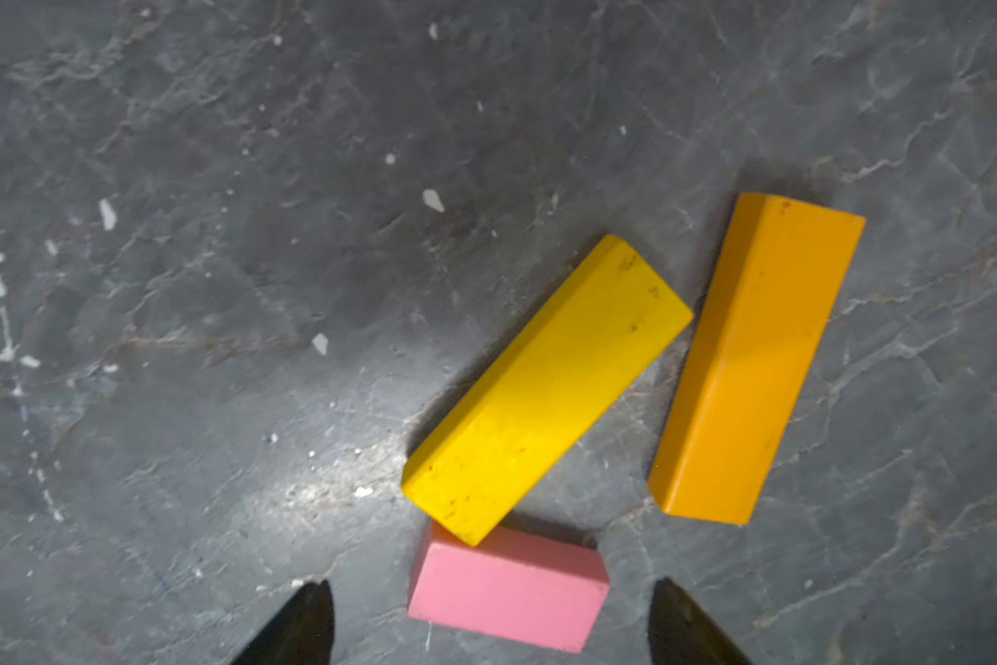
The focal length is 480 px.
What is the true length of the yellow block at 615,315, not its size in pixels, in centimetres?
9.1 centimetres

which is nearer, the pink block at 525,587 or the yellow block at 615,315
The yellow block

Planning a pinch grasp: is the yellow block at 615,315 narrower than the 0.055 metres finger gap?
Yes

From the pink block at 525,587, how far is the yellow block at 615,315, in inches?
3.4 inches

